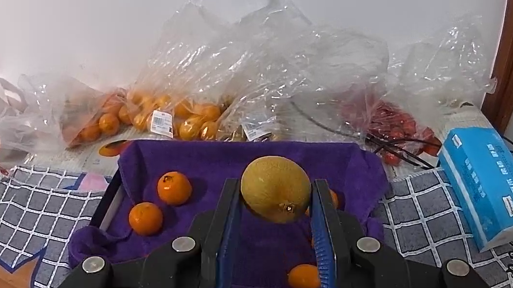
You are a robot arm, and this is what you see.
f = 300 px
The span of the yellow-brown round fruit @ <274, 185> from edge to edge is 3 cm.
Between the blue tissue pack @ <495, 196> and the yellow-brown round fruit @ <274, 185>, the greater distance from the camera belongs to the blue tissue pack.
